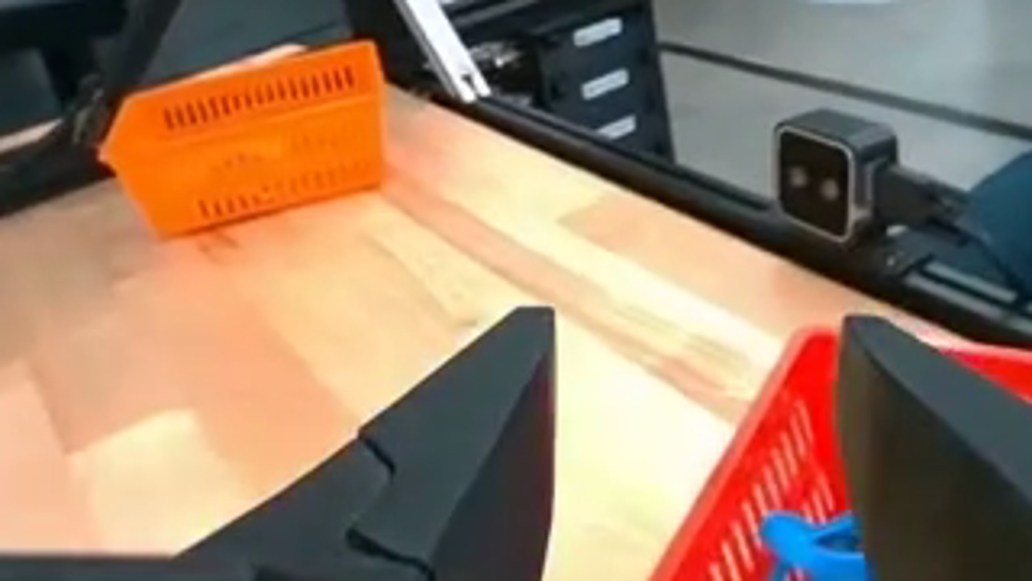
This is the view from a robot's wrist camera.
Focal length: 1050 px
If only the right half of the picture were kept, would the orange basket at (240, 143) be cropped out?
yes

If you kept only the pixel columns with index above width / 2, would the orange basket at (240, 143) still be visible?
no

